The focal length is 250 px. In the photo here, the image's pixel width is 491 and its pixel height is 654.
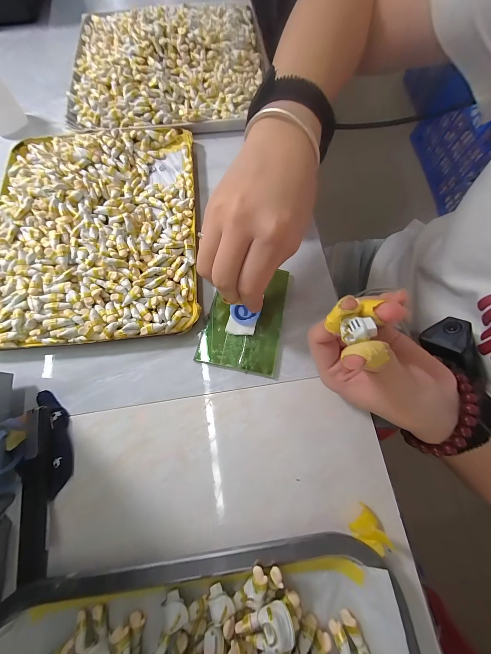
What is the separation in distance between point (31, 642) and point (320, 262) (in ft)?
1.127

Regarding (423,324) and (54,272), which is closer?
(54,272)

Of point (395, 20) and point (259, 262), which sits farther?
point (395, 20)

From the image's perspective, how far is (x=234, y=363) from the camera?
211 mm

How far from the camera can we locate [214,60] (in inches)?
11.99

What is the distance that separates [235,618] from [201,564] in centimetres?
3.6

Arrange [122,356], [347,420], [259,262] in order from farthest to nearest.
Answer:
[122,356] → [347,420] → [259,262]

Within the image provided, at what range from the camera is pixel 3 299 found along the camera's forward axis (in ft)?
0.711

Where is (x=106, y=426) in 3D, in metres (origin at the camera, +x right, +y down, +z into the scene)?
(-0.114, 0.082, 0.201)

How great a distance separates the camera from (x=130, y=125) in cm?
28.4

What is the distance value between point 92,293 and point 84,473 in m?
0.144

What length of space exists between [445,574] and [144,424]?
3.692 feet

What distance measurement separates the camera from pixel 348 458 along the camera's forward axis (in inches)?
7.47

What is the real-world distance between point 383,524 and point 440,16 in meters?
0.378

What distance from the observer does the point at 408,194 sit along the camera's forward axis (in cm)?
120.8

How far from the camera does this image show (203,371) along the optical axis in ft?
0.695

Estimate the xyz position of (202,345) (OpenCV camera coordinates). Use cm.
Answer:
(-3.9, 1.7, 21.8)

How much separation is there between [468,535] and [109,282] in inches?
52.55

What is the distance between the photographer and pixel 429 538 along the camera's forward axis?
846 millimetres

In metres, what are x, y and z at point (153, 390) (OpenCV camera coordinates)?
(-0.078, 0.054, 0.209)

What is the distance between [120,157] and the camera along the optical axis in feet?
0.860

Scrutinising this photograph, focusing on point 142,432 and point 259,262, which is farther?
point 142,432

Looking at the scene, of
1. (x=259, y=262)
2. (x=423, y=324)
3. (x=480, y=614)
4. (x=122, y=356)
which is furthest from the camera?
(x=480, y=614)
